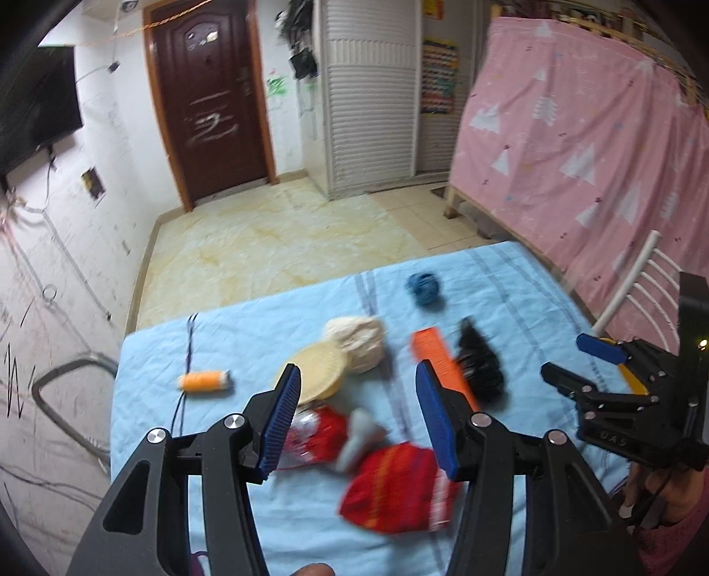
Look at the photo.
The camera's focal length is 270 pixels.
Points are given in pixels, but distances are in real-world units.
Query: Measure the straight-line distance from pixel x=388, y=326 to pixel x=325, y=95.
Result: about 1.73 metres
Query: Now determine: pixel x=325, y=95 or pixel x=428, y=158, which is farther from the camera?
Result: pixel x=428, y=158
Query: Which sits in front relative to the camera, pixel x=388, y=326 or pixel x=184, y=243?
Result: pixel x=388, y=326
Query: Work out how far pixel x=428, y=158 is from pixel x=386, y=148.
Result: about 0.48 metres
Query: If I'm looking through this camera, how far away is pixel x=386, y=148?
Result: about 1.81 metres
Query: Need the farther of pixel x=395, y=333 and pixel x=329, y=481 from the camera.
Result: pixel x=395, y=333
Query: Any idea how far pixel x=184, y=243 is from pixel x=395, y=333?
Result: about 1.97 metres
